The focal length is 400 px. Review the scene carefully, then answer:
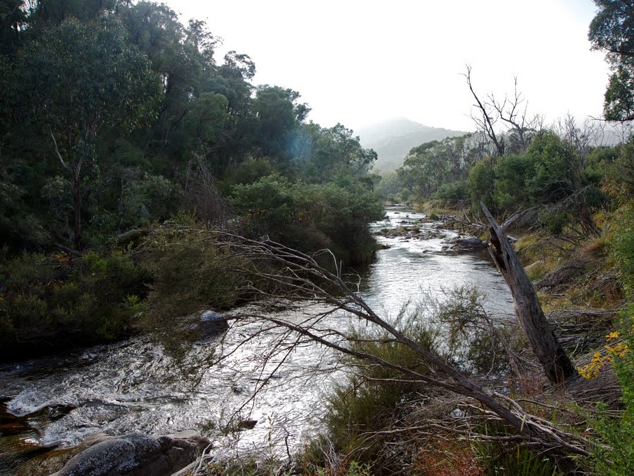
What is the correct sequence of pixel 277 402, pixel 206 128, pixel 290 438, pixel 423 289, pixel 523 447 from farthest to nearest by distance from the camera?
pixel 206 128 → pixel 423 289 → pixel 277 402 → pixel 290 438 → pixel 523 447

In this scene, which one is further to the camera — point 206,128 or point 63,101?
point 206,128

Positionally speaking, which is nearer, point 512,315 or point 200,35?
point 512,315

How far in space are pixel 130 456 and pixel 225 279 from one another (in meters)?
2.65

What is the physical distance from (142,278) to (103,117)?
289 inches

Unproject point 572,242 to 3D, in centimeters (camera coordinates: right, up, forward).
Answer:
(775, -15, 1189)

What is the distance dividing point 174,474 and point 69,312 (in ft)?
23.7

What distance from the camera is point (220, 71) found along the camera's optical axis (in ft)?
155

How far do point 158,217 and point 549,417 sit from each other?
1919 centimetres

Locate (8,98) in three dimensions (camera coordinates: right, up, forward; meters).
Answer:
(-10.67, 4.84, 14.34)

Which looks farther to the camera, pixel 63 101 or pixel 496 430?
pixel 63 101

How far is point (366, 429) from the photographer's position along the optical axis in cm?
486

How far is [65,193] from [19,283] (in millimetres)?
6106

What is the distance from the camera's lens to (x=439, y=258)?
21.3 meters

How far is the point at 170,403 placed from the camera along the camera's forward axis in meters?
7.31

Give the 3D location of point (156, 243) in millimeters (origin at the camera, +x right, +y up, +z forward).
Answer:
(-2695, -93, 6861)

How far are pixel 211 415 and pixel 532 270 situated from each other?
12.6 meters

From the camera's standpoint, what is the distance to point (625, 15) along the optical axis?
16952 mm

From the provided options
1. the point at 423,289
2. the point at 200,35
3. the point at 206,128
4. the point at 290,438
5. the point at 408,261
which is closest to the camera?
the point at 290,438

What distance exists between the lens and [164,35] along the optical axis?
30420 millimetres

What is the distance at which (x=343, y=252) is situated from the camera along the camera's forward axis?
2112 cm

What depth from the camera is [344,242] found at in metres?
22.1

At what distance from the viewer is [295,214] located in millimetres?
19337
